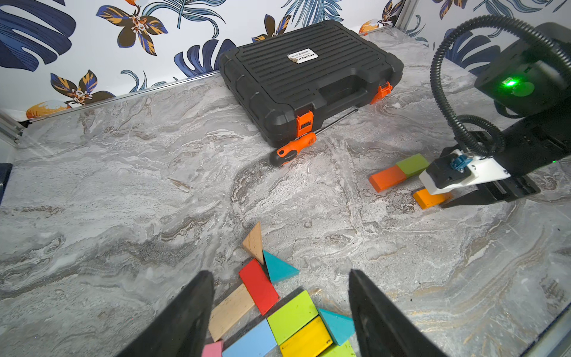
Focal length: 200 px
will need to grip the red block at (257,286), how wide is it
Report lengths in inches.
1.2in

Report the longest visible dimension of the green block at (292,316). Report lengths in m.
0.060m

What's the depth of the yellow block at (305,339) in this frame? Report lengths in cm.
24.3cm

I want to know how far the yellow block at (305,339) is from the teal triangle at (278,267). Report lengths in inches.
3.3in

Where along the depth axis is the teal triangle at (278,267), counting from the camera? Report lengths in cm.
28.1cm

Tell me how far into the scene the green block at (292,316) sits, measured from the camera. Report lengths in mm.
255mm

